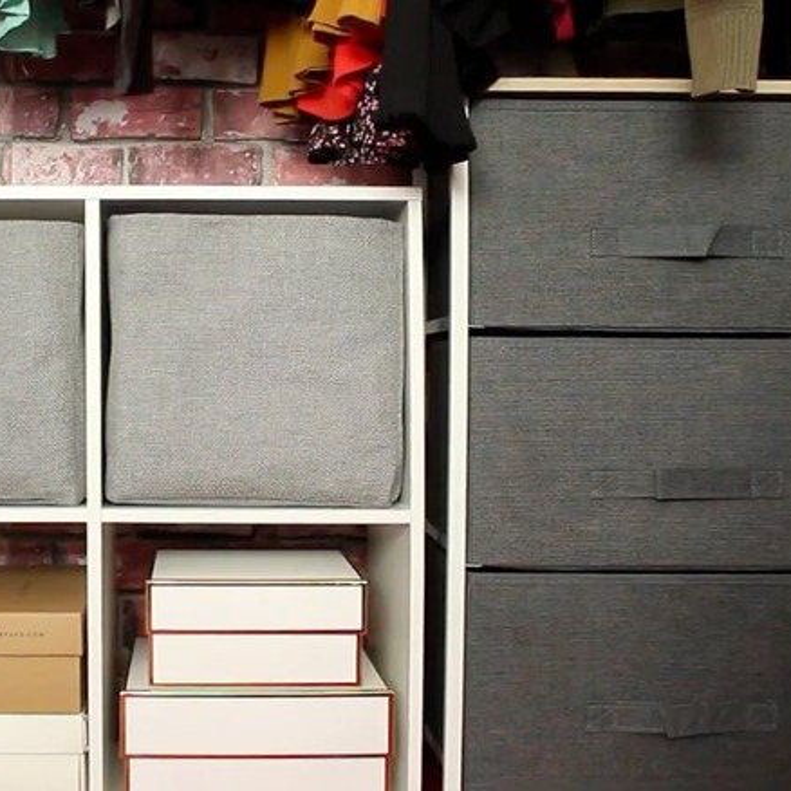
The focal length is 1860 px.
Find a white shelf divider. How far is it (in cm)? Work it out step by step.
Pixel: (253, 513)
Edges: (102, 513), (409, 517)
Size in pixels = √((409 - 102)² + (517 - 513)²) = 307 px
Real size ≈ 33.1 cm
Depth = focal length × real size / size in pixels = 1860 × 33.1 / 307 = 200.5 cm
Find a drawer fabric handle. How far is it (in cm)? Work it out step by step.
Pixel: (687, 242)
Edges: (591, 242), (781, 242)
Size in pixels = 781 - 591 = 190 px
Real size ≈ 20.0 cm
Depth = focal length × real size / size in pixels = 1860 × 20.0 / 190 = 195.8 cm
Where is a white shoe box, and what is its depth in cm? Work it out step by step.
Pixel: (255, 719)
Edges: (121, 716), (392, 723)
Size in pixels = √((392 - 121)² + (723 - 716)²) = 271 px
Real size ≈ 28.9 cm
Depth = focal length × real size / size in pixels = 1860 × 28.9 / 271 = 198.4 cm
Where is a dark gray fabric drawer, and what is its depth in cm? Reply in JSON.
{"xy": [683, 214], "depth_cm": 196.8}
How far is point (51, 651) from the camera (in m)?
2.002
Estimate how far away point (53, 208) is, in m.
2.054
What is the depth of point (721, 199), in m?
1.968
